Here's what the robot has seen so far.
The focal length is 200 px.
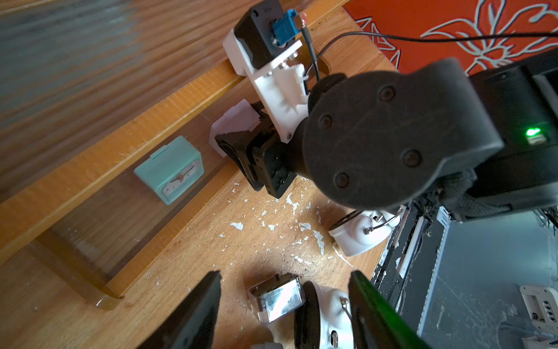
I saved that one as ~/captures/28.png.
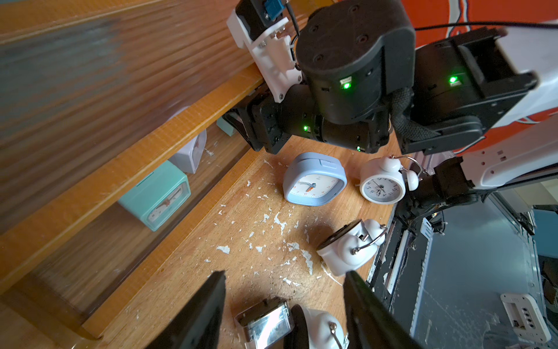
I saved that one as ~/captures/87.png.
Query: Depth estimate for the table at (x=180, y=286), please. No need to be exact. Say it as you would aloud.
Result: twenty-four centimetres
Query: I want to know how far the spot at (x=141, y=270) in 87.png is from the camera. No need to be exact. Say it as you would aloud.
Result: twenty-two centimetres
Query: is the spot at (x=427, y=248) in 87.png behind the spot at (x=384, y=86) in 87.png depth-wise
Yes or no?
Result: yes
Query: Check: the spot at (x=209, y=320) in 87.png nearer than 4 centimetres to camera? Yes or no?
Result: no
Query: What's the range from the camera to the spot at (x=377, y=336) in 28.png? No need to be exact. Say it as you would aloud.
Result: six centimetres
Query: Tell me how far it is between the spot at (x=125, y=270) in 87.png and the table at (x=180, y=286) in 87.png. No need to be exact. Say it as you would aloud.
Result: six centimetres
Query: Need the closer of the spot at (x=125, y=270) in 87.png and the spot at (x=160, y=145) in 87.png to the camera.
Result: the spot at (x=160, y=145) in 87.png
